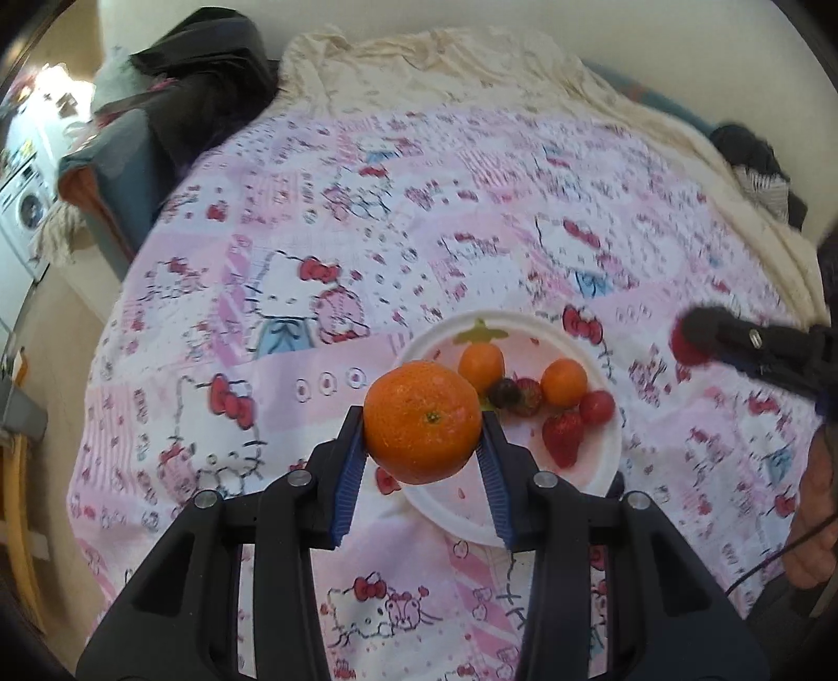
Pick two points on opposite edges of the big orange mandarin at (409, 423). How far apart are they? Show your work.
True size ≈ 4.0 cm
Edges: (364, 426), (482, 419)
Apparent size = √((482 − 364)² + (426 − 419)²) = 118 px
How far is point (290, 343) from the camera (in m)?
0.249
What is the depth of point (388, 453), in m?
0.099
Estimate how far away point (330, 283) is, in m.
0.293
